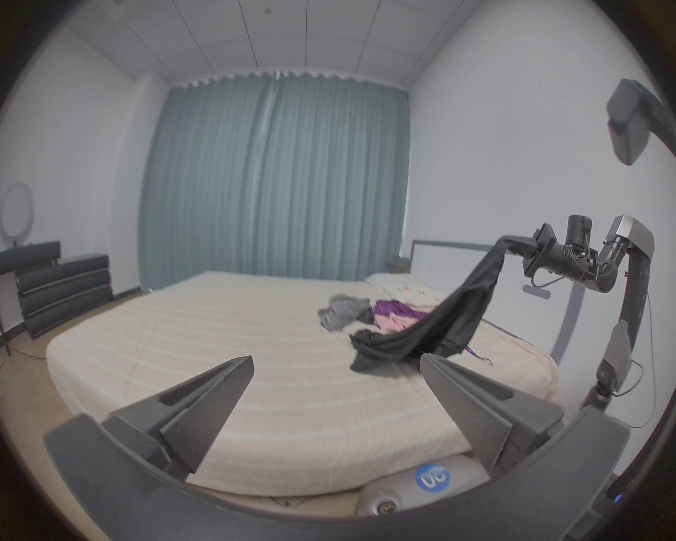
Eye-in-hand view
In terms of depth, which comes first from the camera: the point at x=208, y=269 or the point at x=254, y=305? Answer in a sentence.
That would be the point at x=254, y=305.
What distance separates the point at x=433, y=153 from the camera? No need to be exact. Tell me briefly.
Somewhere near 1.4m.
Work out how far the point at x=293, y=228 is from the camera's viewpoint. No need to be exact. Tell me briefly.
About 1.9m.
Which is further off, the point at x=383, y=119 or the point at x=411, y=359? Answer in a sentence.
That would be the point at x=383, y=119.
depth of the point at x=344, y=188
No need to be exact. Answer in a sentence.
The depth is 1.9m.
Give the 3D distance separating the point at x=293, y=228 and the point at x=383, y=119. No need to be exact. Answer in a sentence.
I'd say 1.7m.
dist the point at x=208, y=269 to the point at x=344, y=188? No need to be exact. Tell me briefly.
Around 1.8m.
